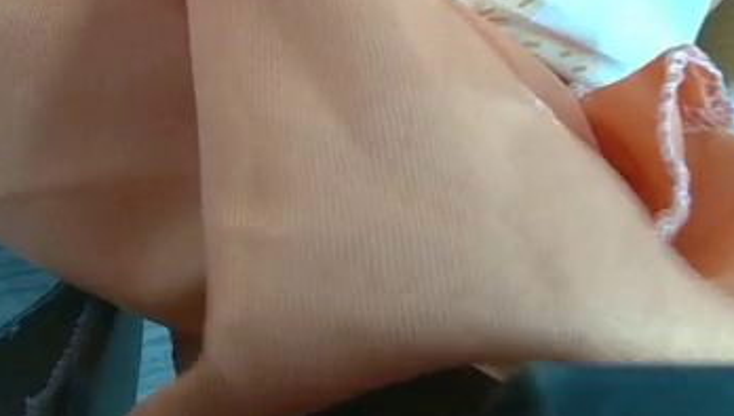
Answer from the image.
### What is the distance between the camera and the spot at [393, 106]? I need it in centimeters. Round it.
8 cm

### Give the depth of the spot at [549, 305] relative to the camera. I need it in centimeters. Round it.
7 cm

### How far is the spot at [346, 334] from me, looking through this camera? I need it in centimeters. Round it.
7 cm

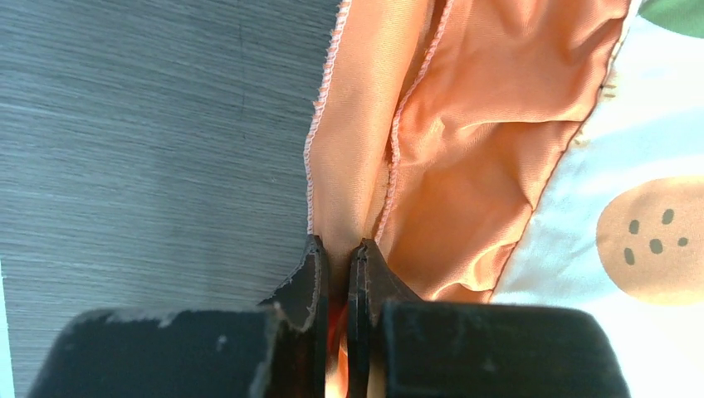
### What is the distance between the camera and the spot at [472, 256]? I need it in centimeters. Round it.
13 cm

### Give the depth of the spot at [458, 109] relative to the camera. I need it in centimeters. Round it.
12 cm

### How far is the spot at [155, 302] from me, looking through this camera? I need it in centimeters. Round it.
24 cm

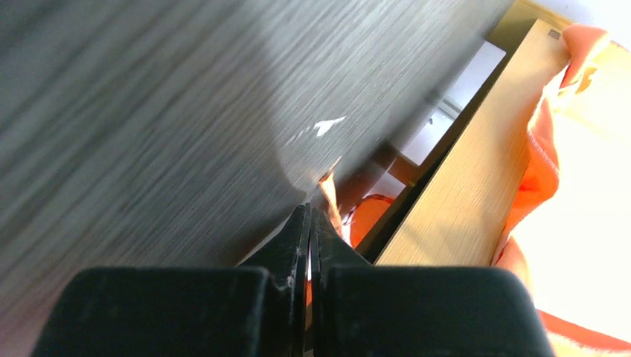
### What is the distance between the camera and the spot at [197, 201]? I need it in centimeters. Round it.
7 cm

### Give the depth of the spot at [7, 122] relative to the camera. I need it in centimeters. Round it.
3 cm

### How far is the spot at [169, 134] from me, looking through this camera? I need it in centimeters. Round it.
4 cm

